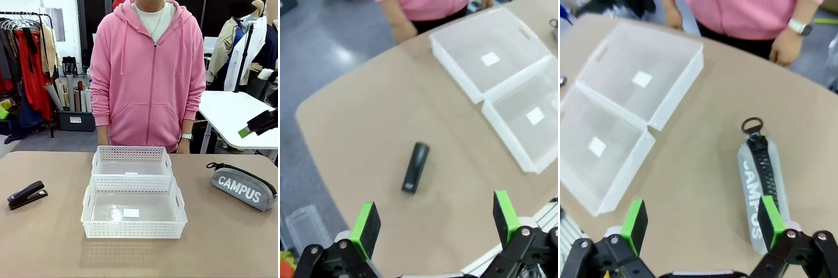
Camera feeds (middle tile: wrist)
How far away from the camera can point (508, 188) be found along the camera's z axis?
0.472 m

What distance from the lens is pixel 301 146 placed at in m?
1.444

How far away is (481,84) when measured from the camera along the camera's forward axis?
1.768ft

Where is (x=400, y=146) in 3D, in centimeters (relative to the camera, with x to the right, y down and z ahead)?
(-4.4, 1.7, 50.3)

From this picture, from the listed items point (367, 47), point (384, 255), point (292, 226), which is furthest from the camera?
point (367, 47)

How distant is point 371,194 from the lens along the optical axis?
0.475 m

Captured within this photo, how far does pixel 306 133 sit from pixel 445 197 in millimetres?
398

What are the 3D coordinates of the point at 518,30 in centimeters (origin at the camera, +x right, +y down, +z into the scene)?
(30.6, -33.7, 54.0)

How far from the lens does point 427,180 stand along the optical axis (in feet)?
1.581

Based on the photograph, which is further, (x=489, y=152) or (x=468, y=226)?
(x=489, y=152)

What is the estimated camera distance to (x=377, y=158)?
0.496 meters

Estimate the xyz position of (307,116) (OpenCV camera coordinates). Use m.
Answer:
(-0.311, -0.063, 0.529)

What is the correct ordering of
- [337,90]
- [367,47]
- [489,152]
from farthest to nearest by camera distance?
[367,47] > [337,90] > [489,152]

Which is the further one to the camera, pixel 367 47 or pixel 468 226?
pixel 367 47

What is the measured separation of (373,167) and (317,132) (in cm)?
18.3

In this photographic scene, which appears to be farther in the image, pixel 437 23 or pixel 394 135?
pixel 437 23

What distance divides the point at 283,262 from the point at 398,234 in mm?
1190

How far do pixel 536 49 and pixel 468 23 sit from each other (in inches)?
8.66

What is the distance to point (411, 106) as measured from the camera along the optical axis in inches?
20.78

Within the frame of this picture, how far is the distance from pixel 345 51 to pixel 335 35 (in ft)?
0.899

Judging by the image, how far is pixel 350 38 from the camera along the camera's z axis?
1.706 metres

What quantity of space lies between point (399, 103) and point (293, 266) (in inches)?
52.36

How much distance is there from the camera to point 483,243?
441mm
